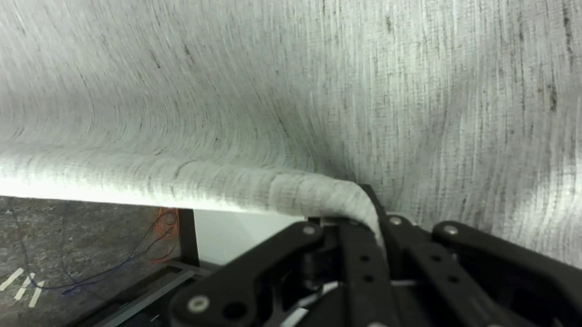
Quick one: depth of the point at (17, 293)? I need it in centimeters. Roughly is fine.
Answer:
138
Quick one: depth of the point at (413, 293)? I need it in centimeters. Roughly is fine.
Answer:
9
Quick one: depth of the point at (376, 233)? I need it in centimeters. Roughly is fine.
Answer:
12
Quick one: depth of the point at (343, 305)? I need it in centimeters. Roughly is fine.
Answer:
9
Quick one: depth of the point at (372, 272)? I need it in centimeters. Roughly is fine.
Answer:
9
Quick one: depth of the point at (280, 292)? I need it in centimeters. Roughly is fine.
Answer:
11
